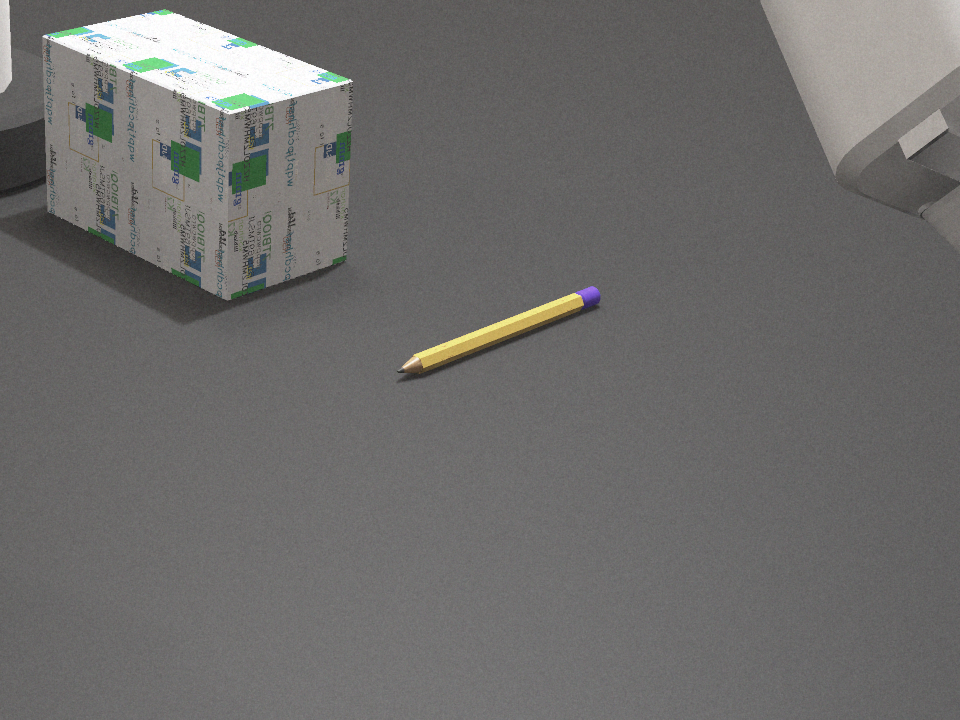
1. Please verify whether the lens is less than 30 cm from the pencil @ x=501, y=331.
no
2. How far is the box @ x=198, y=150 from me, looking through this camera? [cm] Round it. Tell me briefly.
Roughly 80 cm from the viewpoint.
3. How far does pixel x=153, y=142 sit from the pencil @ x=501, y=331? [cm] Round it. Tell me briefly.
16 cm or so.
